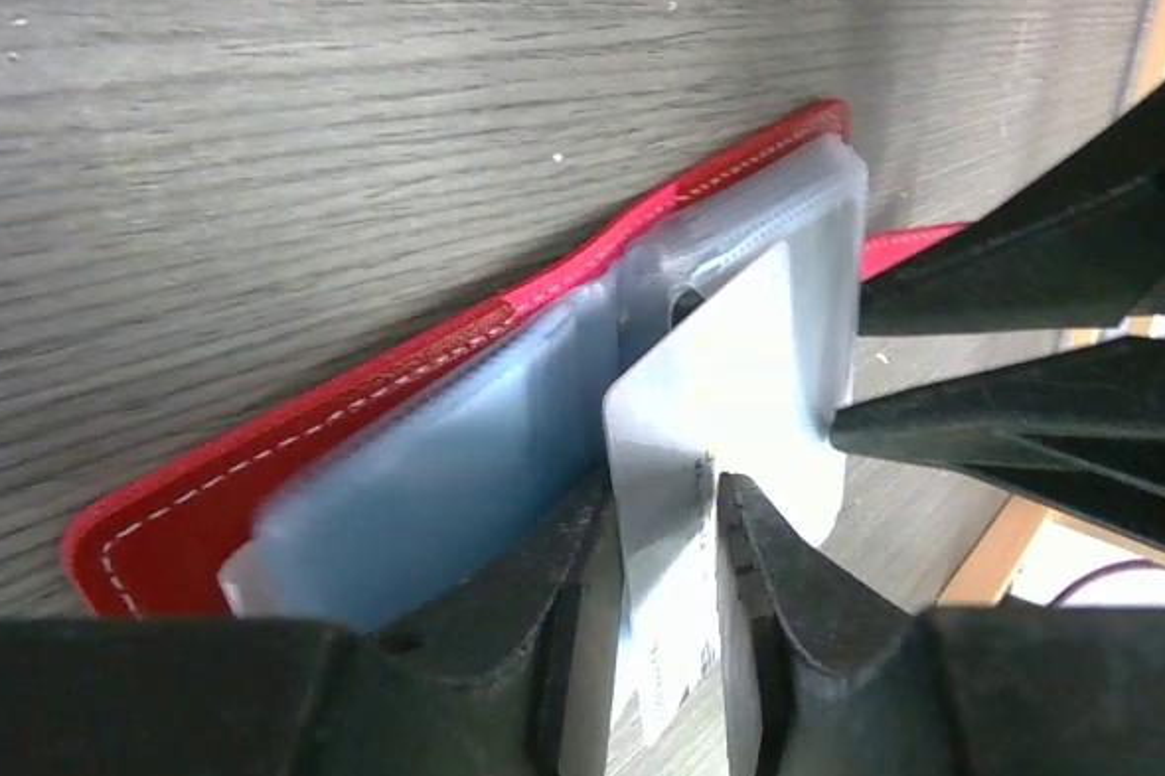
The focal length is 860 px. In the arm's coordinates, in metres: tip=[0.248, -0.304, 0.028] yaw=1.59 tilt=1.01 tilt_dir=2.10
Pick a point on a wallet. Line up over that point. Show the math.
Wallet: at (336, 423)
Where the gripper would land: (664, 486)
Gap right in the picture ≈ -0.051 m
Gap up in the picture ≈ 0.031 m
Picture right, in the arm's axes = (cos(yaw), sin(yaw)) = (cos(1.59), sin(1.59)) = (-0.019, 1.000)
Picture up, in the arm's axes = (-sin(yaw), cos(yaw)) = (-1.000, -0.019)
Move = gap right · picture right + gap up · picture up = -0.051 · (-0.019, 1.000) + 0.031 · (-1.000, -0.019) = (-0.030, -0.052) m
Goal = tip + move = (0.248, -0.304) + (-0.030, -0.052) = (0.218, -0.356) m
Distance to move = √((-0.030)² + (-0.052)²) = 0.060 m
Lined up to begin with (within 0.02 m)? 0.060 ≥ 0.02, so no
